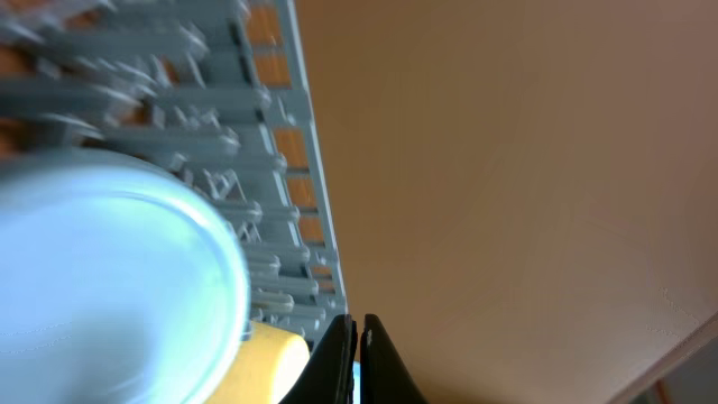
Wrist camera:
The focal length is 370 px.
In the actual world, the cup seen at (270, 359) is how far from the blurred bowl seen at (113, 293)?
Roughly 5.4 in.
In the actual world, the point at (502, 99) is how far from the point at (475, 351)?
Roughly 26.5 in.
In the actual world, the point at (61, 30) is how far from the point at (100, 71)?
Roughly 1.0 in.
